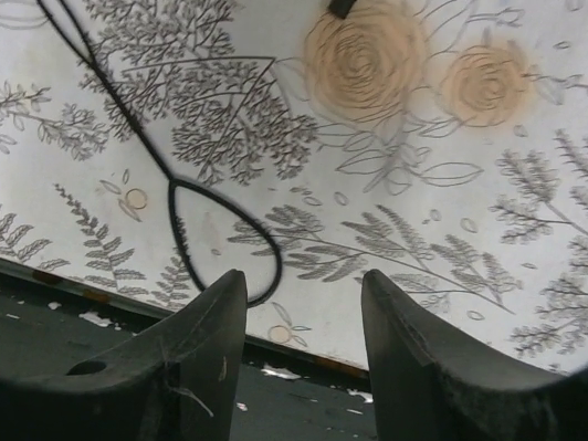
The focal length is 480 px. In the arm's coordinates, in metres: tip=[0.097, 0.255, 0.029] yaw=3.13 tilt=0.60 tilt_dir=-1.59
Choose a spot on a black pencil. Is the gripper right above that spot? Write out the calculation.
Black pencil: at (338, 3)
Spot straight below the gripper: (304, 252)
Gap right in the picture ≈ 0.012 m
Gap up in the picture ≈ 0.083 m
Picture right, in the arm's axes = (cos(yaw), sin(yaw)) = (cos(3.13), sin(3.13)) = (-1.000, 0.012)
Picture up, in the arm's axes = (-sin(yaw), cos(yaw)) = (-0.012, -1.000)
Move = gap right × picture right + gap up × picture up = 0.012 × (-1.000, 0.012) + 0.083 × (-0.012, -1.000) = (-0.013, -0.083) m
New position = tip + move = (0.097, 0.255) + (-0.013, -0.083) = (0.084, 0.172) m
Distance to move = √((-0.013)² + (-0.083)²) = 0.084 m
Lined up (within 0.02 m)? 0.084 ≥ 0.02, so no
